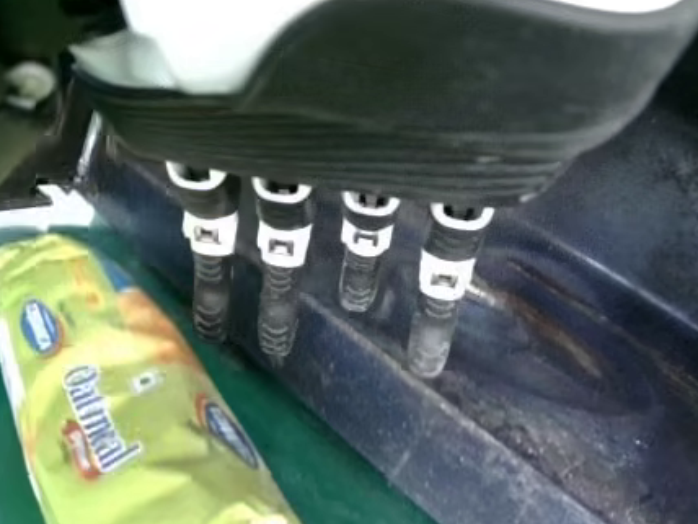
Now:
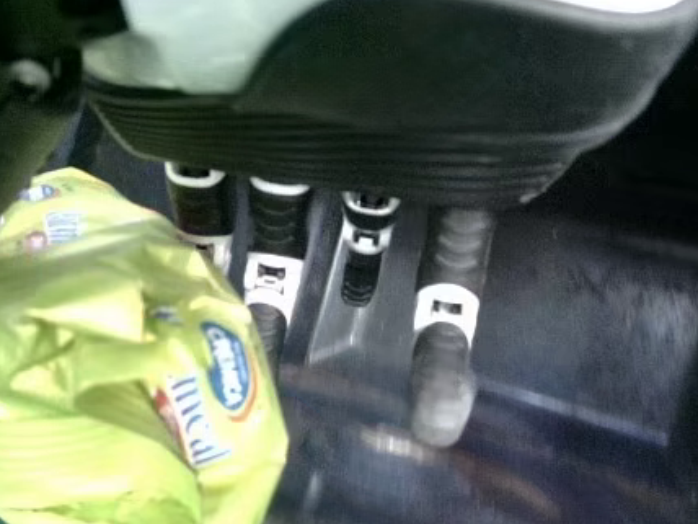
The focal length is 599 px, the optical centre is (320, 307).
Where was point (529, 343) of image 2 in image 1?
[609, 215]
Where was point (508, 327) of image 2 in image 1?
[593, 195]
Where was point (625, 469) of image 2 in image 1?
[668, 352]
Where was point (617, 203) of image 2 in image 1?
out of view
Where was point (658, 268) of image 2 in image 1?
out of view
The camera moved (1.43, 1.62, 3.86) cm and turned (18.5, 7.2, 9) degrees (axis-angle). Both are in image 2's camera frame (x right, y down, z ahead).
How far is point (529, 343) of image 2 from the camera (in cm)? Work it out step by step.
In image 1: (609, 215)
Lens distortion: too large to triangulate
Estimated depth ≈ 42.4 cm
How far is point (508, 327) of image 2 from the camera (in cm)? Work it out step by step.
In image 1: (593, 195)
Lens distortion: too large to triangulate
Estimated depth ≈ 43.7 cm
